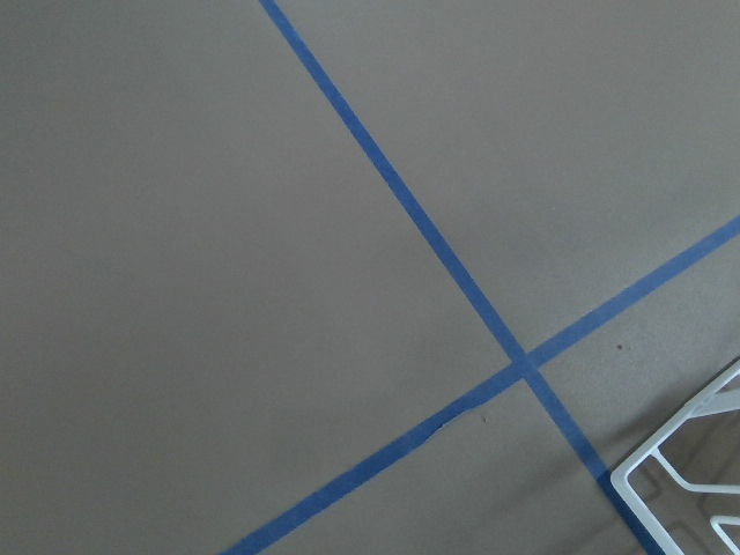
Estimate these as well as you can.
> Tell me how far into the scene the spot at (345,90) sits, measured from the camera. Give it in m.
Its depth is about 0.359 m.
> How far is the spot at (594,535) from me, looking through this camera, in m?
I'd estimate 0.274 m.
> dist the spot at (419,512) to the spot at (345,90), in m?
Roughly 0.263 m.
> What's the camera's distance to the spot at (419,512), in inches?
10.6 in, roughly.
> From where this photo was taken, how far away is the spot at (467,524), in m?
0.270 m.
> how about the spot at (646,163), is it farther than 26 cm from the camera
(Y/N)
Y.
